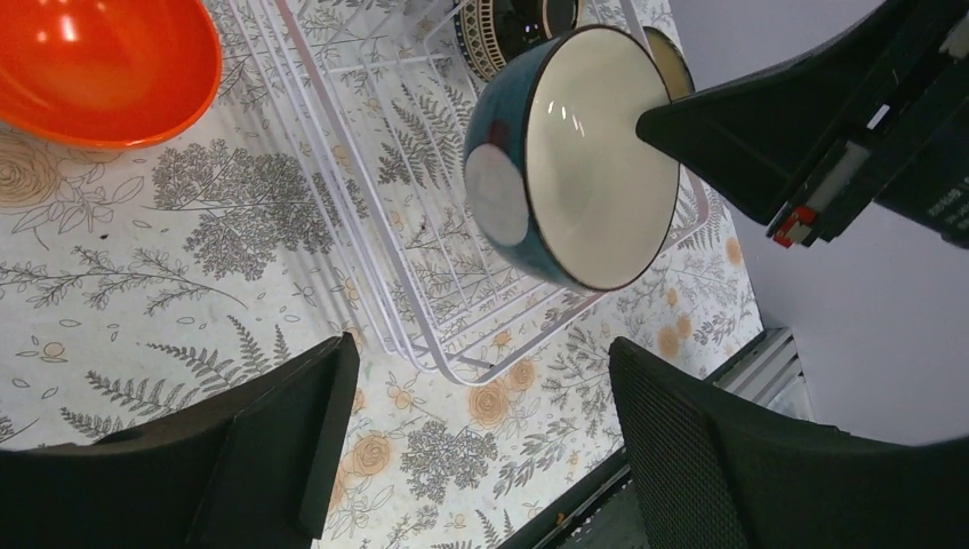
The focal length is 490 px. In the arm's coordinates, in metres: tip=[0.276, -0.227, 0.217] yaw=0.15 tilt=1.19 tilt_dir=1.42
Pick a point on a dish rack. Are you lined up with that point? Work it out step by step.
Dish rack: at (371, 86)
Going straight down, the gripper lands at: (287, 364)
Gap right in the picture ≈ 0.042 m
Gap up in the picture ≈ 0.213 m
Picture right, in the arm's axes = (cos(yaw), sin(yaw)) = (cos(0.15), sin(0.15)) = (0.989, 0.149)
Picture up, in the arm's axes = (-sin(yaw), cos(yaw)) = (-0.149, 0.989)
Move = gap right · picture right + gap up · picture up = 0.042 · (0.989, 0.149) + 0.213 · (-0.149, 0.989) = (0.010, 0.217) m
New position = tip + move = (0.276, -0.227) + (0.010, 0.217) = (0.286, -0.010) m
Distance to move = √(0.010² + 0.217²) = 0.217 m
Lined up (within 0.02 m)? 0.217 ≥ 0.02, so no
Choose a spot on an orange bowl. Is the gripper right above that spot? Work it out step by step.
Orange bowl: at (109, 62)
Going straight down, the gripper lands at: (287, 364)
Gap right in the picture ≈ -0.113 m
Gap up in the picture ≈ 0.152 m
Picture right, in the arm's axes = (cos(yaw), sin(yaw)) = (cos(0.15), sin(0.15)) = (0.989, 0.149)
Picture up, in the arm's axes = (-sin(yaw), cos(yaw)) = (-0.149, 0.989)
Move = gap right · picture right + gap up · picture up = -0.113 · (0.989, 0.149) + 0.152 · (-0.149, 0.989) = (-0.134, 0.133) m
New position = tip + move = (0.276, -0.227) + (-0.134, 0.133) = (0.142, -0.094) m
Distance to move = √((-0.134)² + 0.133²) = 0.189 m
Lined up (within 0.02 m)? 0.189 ≥ 0.02, so no
